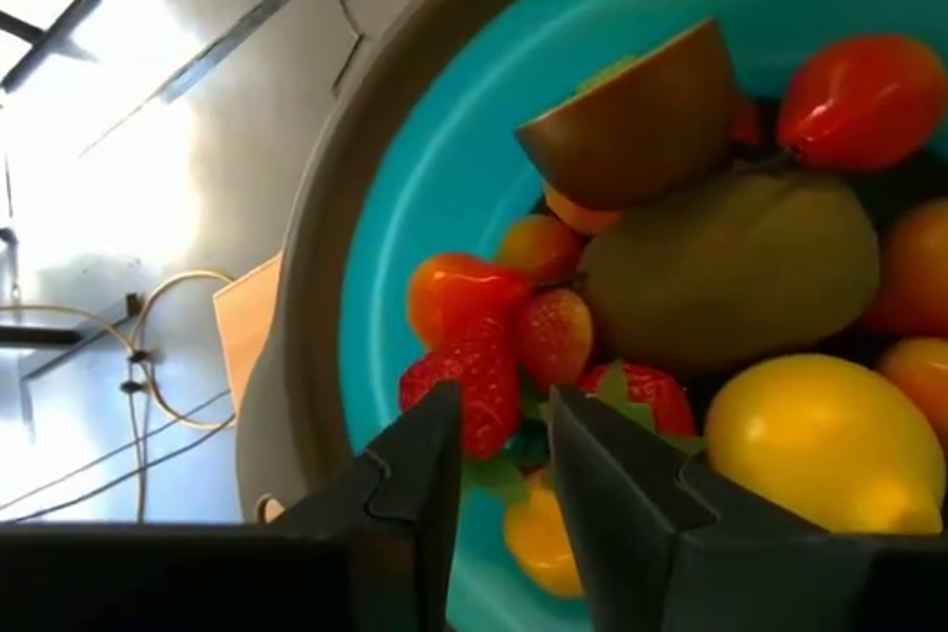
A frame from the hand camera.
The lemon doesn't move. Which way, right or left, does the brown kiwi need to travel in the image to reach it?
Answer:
Right
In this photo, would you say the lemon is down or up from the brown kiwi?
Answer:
Down
